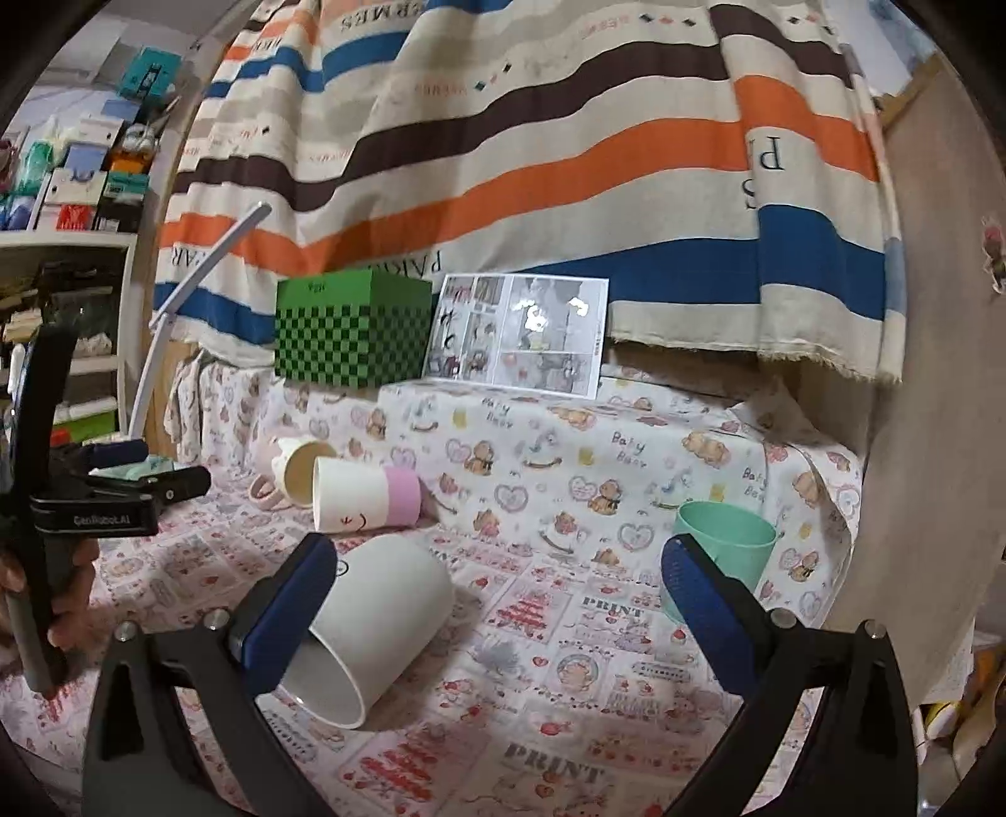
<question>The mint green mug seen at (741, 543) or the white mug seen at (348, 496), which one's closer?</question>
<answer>mint green mug</answer>
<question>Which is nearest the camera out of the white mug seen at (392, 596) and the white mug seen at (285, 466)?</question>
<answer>white mug seen at (392, 596)</answer>
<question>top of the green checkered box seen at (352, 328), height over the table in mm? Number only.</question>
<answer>262</answer>
